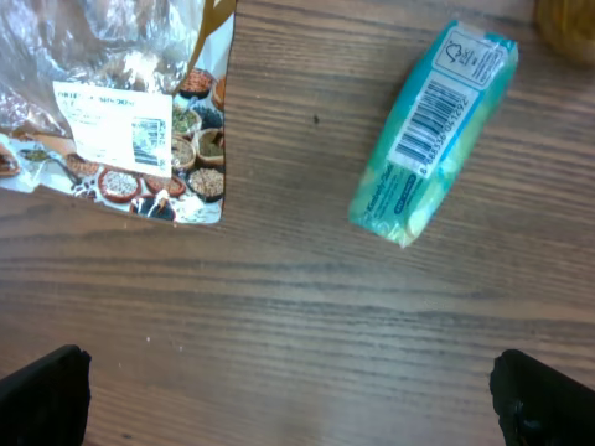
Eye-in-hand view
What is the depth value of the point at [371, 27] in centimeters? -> 17.1 cm.
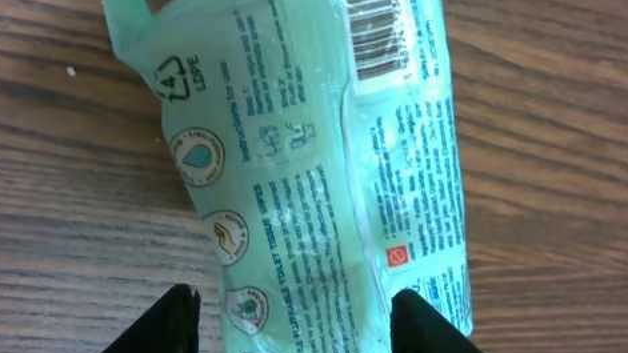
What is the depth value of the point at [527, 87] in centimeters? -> 13.7 cm.
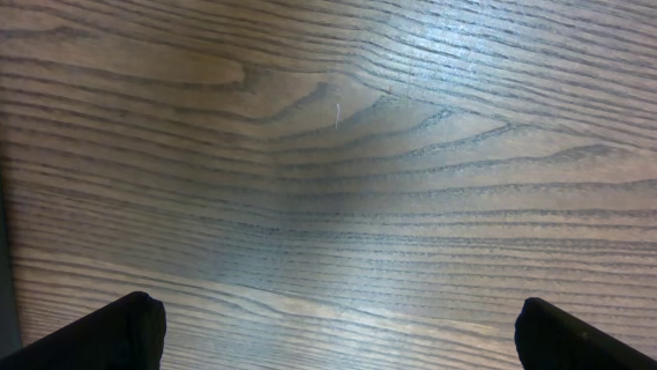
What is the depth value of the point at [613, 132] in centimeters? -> 18.3 cm.
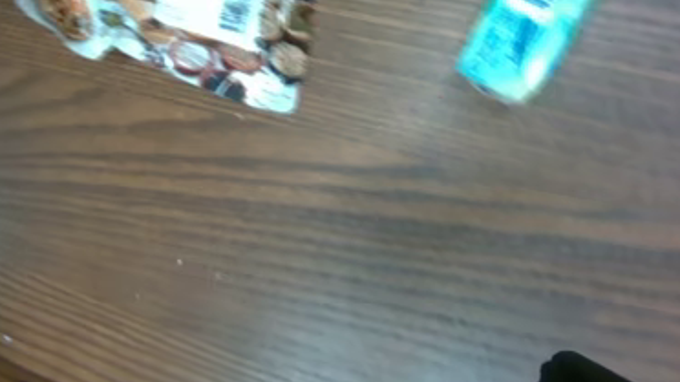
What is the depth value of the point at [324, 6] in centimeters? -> 26.9 cm.
